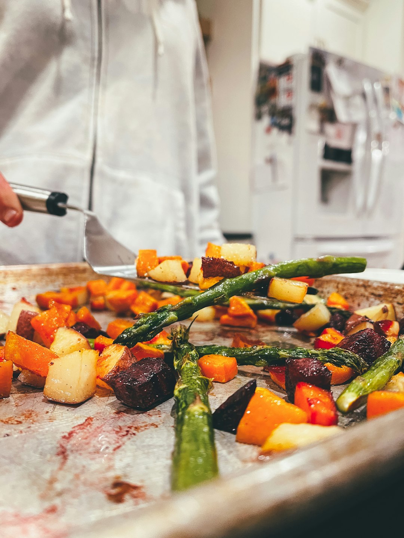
> Which is farther from the spot the photo was taken from, the asparagus spear at pixel column 233, row 288 or the diced potato at pixel column 298, row 436?
the asparagus spear
> Depth estimate for the red bell pepper piece at pixel column 316, row 404, please. Answer in inches.
7.7 in
> If I'm looking through this camera, how far away is the metal spatula at pixel column 93, row 233 (inches)?
15.2 in
> Roughly how far is the surface at column 5, row 203 from the asparagus spear at pixel column 233, row 288 in the actual scene (inches)?
6.9 in
